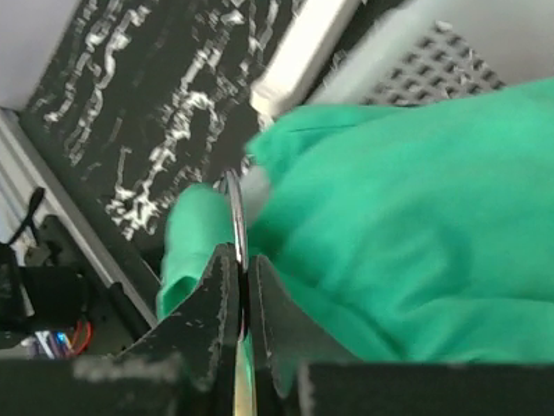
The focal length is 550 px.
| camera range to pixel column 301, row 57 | 40 cm. |
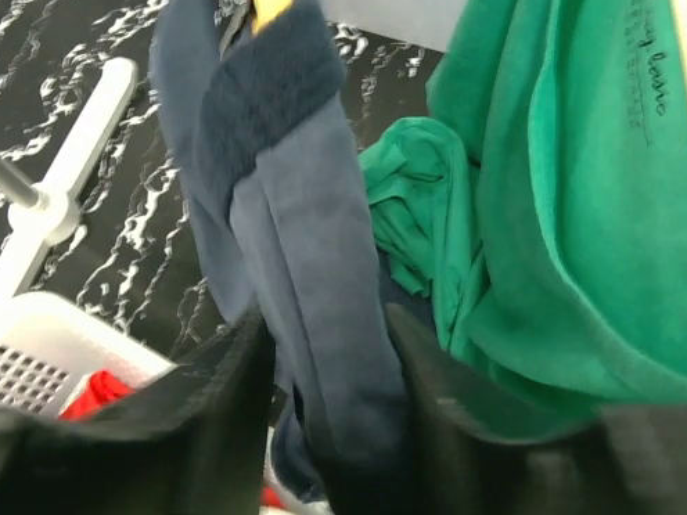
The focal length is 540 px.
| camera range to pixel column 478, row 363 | 39 cm. |
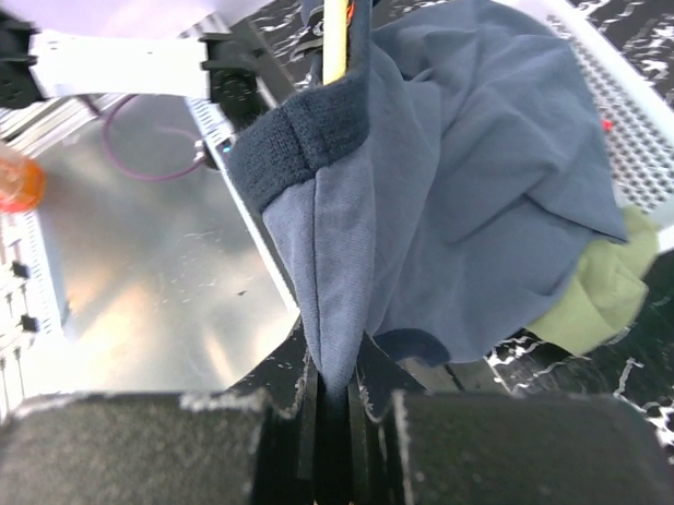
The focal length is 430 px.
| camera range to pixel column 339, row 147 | 9 cm. |
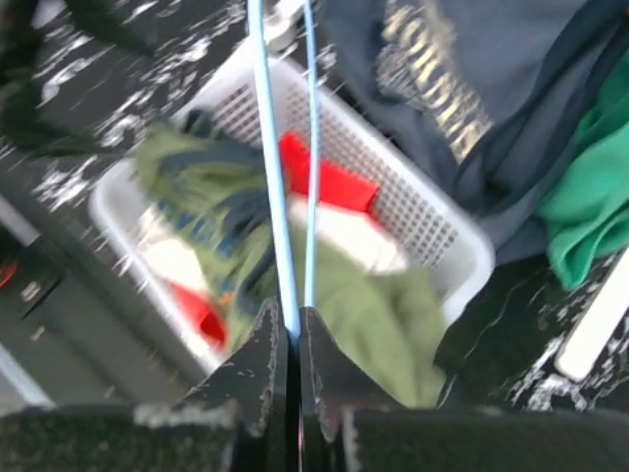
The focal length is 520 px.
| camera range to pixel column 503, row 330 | 55 cm. |
